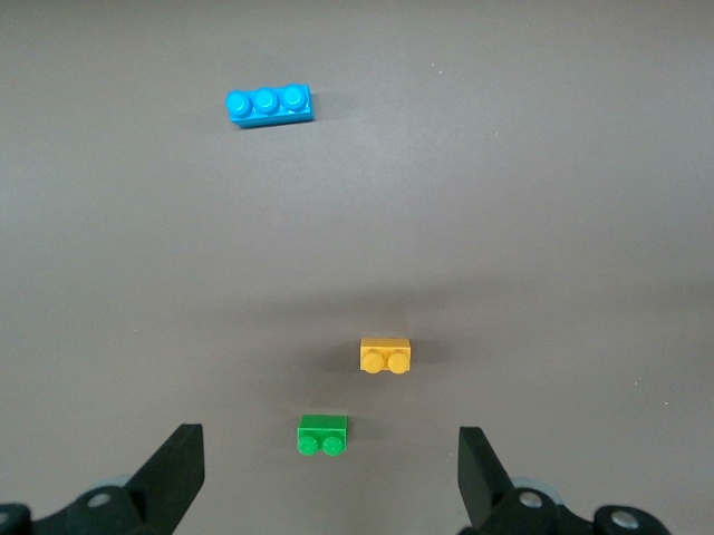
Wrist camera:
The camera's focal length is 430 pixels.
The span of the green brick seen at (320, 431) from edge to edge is 44 mm.
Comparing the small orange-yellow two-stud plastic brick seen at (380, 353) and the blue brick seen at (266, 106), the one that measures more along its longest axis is the blue brick.
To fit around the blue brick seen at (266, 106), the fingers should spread 42 mm.
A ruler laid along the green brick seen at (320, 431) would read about 64 mm.
